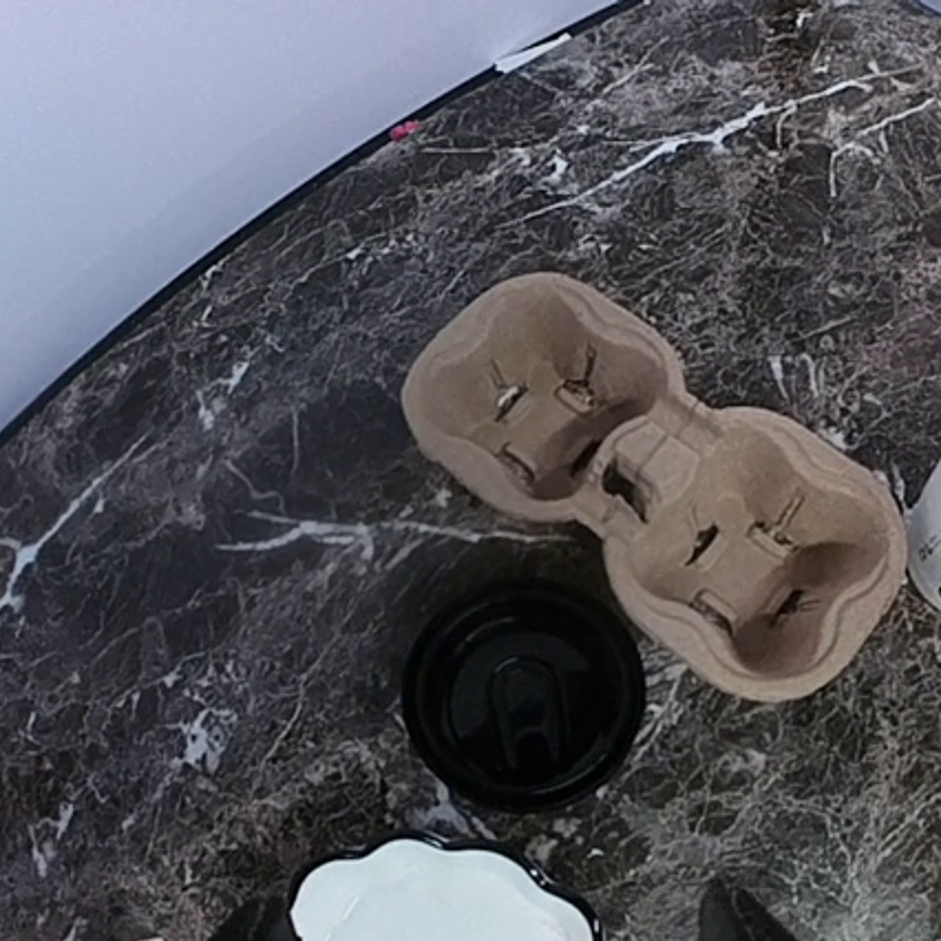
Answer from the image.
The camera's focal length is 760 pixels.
Does the right half of the photo contain less or more of the cardboard cup carrier than the left half? Answer: more
Cropping away the lower part of the picture bit by bit, which of the black lid or the cardboard cup carrier is the last to remain? Answer: the cardboard cup carrier
